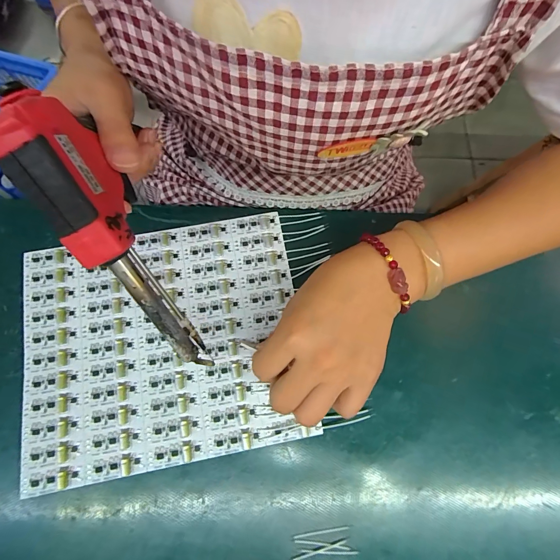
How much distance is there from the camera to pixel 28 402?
0.834 ft

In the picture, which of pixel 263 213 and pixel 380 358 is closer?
pixel 380 358

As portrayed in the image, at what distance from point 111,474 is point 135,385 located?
0.212 feet

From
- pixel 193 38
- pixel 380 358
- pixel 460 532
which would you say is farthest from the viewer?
pixel 460 532

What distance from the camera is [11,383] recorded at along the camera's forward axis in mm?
257

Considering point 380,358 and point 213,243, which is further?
point 213,243

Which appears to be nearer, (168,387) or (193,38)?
(193,38)

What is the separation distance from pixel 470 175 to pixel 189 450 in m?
1.236

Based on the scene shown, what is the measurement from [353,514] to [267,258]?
0.215 metres

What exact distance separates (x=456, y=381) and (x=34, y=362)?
353mm

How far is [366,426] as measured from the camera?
258 millimetres

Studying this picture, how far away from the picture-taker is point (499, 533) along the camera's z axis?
245 mm

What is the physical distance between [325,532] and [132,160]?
0.297m

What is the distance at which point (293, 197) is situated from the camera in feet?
1.164

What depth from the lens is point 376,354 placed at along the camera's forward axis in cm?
20.8

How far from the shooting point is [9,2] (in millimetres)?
1199

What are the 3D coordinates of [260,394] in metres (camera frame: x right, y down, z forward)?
(-0.016, 0.095, 0.263)

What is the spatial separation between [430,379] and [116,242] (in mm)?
259

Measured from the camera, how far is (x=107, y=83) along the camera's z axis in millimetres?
202

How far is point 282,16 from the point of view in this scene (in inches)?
6.93

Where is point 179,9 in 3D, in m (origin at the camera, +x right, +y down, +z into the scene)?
(-0.057, -0.154, 0.182)

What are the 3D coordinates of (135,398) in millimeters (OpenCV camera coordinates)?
(-117, 96, 258)

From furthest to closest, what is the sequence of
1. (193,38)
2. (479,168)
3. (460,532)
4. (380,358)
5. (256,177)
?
(479,168) > (256,177) > (460,532) > (380,358) > (193,38)
